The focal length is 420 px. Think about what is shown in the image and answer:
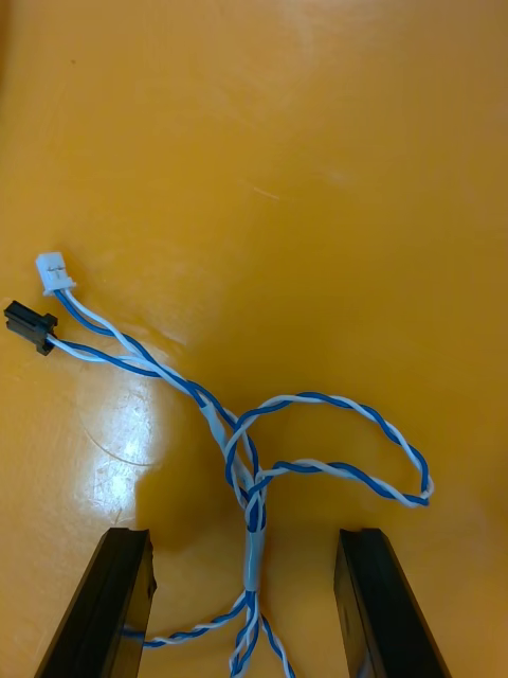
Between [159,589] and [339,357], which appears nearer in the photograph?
[339,357]

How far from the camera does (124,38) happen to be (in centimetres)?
7.7

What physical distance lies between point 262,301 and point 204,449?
3.8 cm

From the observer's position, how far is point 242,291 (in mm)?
87

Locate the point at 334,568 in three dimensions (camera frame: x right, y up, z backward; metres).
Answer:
(0.022, -0.057, -0.103)

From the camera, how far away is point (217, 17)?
2.91 inches

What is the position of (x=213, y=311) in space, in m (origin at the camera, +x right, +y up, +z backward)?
(-0.007, 0.006, -0.089)

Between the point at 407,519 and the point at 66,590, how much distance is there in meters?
0.096

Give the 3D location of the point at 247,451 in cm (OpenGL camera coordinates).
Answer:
(0.1, -2.6, -9.6)

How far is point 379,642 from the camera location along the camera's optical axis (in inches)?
2.80

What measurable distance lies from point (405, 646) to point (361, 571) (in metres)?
0.017

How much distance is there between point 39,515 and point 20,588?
1.10 inches

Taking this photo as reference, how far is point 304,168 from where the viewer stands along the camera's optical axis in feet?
0.259

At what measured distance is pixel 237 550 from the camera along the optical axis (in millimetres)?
106

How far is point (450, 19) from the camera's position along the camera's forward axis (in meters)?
0.069

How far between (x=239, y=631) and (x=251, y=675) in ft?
0.053

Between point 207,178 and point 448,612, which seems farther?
point 448,612

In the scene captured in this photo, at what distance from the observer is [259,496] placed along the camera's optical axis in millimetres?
98

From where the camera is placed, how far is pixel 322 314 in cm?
8.6

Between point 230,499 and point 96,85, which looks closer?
point 96,85

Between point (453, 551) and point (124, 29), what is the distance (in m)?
0.131
